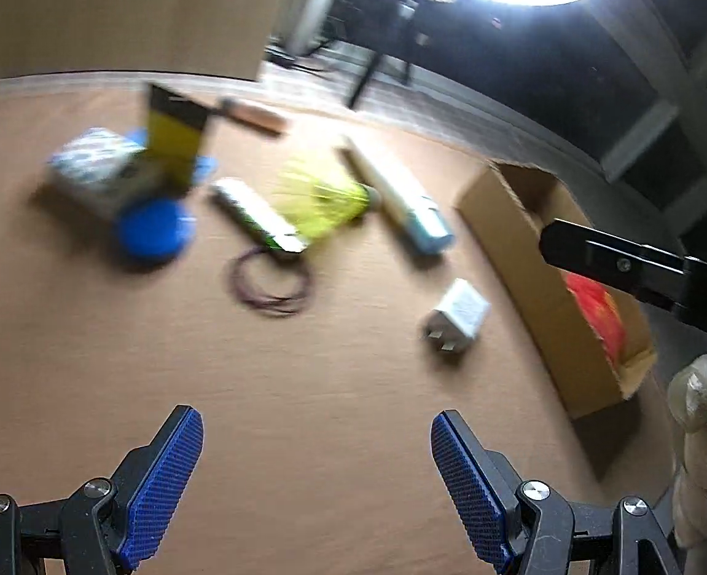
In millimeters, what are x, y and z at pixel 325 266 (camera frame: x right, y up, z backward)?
(-20, 15, -270)

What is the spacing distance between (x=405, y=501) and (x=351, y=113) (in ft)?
1.308

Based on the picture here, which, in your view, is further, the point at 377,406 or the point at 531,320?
the point at 531,320

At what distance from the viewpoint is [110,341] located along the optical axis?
0.583 feet

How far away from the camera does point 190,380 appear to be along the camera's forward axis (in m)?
0.188

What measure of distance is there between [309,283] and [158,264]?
0.333ft

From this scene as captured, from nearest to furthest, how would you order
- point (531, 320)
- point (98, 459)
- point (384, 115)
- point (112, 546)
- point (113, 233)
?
1. point (112, 546)
2. point (98, 459)
3. point (113, 233)
4. point (531, 320)
5. point (384, 115)

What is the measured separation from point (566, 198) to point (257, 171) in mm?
379

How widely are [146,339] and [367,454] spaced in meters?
0.145

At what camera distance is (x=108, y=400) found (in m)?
0.161

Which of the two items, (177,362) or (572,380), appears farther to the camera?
(572,380)

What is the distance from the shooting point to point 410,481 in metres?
0.209

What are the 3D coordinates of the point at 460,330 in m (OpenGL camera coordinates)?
(0.077, -0.030, -0.262)

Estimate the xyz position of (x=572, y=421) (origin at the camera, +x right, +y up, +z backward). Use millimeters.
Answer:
(211, -122, -299)

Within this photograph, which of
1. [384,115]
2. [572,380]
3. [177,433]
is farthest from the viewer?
[384,115]

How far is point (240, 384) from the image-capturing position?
200 mm

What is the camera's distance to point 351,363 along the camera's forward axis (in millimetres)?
237

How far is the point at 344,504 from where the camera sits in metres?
0.186

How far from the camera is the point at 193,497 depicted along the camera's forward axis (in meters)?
0.155

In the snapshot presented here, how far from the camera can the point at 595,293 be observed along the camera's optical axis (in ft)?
1.106

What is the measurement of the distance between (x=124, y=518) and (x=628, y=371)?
48.7 centimetres

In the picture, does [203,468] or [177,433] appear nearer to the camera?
[177,433]

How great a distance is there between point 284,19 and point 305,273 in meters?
0.402
